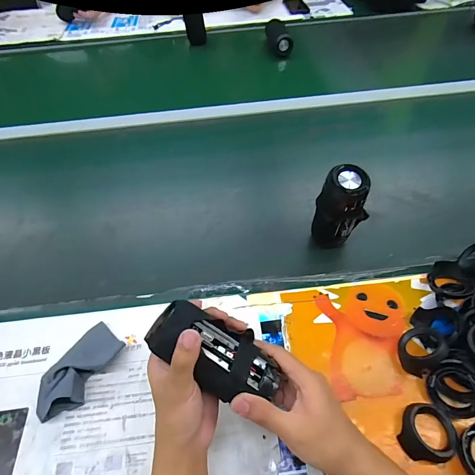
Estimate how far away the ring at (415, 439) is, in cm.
38.3
